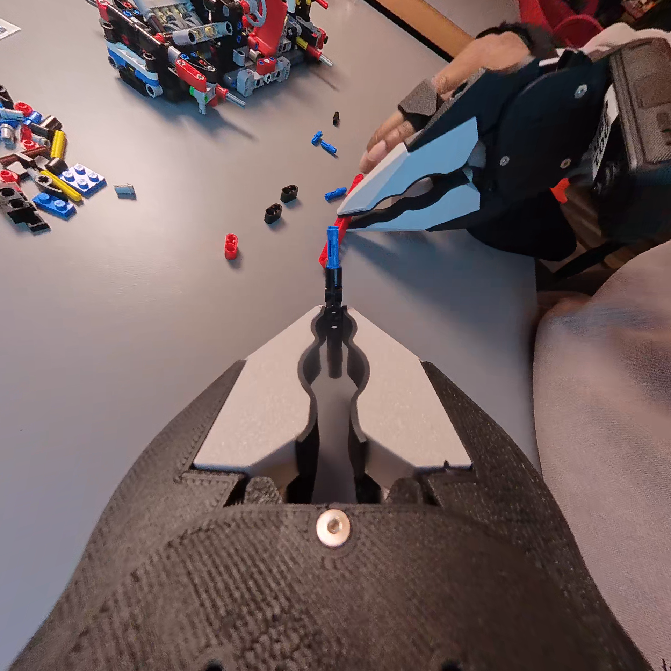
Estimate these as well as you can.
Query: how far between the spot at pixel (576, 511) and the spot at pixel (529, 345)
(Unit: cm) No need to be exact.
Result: Looks like 13 cm.
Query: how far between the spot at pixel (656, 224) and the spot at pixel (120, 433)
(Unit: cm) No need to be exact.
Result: Looks like 26 cm.
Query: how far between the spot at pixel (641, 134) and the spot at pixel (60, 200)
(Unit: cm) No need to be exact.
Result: Looks like 29 cm.
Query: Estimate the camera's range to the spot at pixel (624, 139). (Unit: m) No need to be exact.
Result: 0.13 m from the camera.
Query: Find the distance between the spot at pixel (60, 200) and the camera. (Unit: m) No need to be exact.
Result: 0.16 m or so.
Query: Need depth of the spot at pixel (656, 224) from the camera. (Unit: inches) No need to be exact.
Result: The camera is 5 in from the spot at pixel (656, 224).
